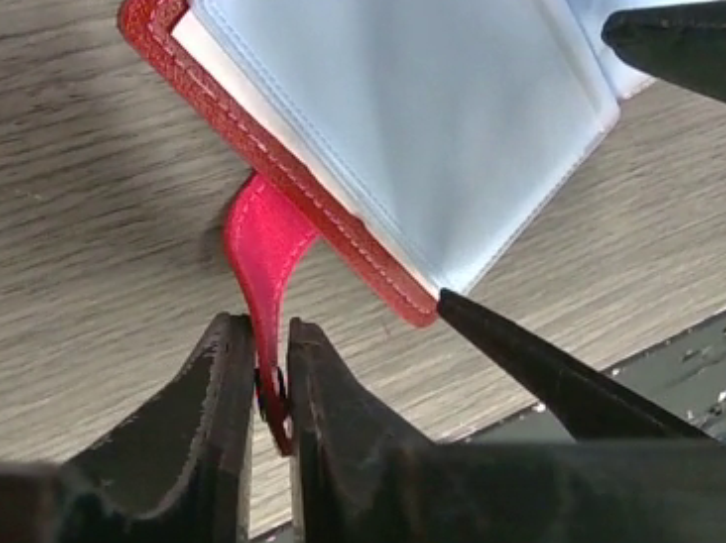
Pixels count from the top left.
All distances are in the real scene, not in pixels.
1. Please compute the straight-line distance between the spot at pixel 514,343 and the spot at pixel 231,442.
about 0.077 m
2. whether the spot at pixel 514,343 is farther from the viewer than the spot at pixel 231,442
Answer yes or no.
yes
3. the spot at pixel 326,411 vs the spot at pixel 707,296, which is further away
the spot at pixel 707,296
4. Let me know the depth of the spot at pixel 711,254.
about 0.254 m
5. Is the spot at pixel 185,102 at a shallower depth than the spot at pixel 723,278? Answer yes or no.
yes
